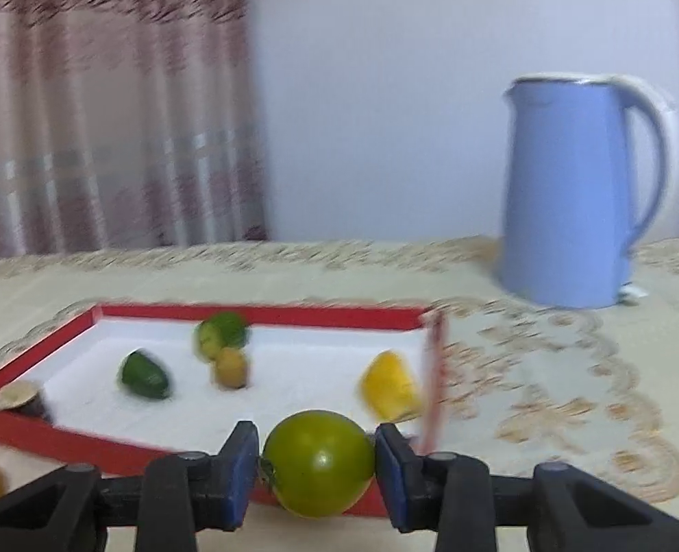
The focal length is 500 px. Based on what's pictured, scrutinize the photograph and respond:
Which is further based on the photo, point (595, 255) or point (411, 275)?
point (411, 275)

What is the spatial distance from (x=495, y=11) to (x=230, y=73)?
2.501 feet

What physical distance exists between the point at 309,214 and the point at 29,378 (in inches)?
45.41

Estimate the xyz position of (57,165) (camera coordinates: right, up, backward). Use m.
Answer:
(-0.655, 0.269, -1.051)

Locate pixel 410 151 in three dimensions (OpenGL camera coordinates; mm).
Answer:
(181, 318, -1277)

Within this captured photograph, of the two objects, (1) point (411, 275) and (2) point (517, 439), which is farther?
(1) point (411, 275)

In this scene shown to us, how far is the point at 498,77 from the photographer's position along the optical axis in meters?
1.120

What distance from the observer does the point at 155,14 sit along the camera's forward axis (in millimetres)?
1189

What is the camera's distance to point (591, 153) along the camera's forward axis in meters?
0.436

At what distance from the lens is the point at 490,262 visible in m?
0.616

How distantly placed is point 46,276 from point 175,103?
0.761 meters

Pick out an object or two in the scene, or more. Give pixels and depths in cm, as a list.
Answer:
- blue kettle (582, 193): 44.9 cm
- red tray (71, 433): 25.4 cm
- green tomato (319, 462): 12.0 cm

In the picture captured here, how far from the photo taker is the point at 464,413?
0.317 m

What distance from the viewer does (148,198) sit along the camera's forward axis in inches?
48.75

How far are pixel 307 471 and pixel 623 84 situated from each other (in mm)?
457

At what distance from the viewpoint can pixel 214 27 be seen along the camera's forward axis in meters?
1.314

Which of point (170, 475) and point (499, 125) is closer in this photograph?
point (170, 475)

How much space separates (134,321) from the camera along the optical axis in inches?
17.45
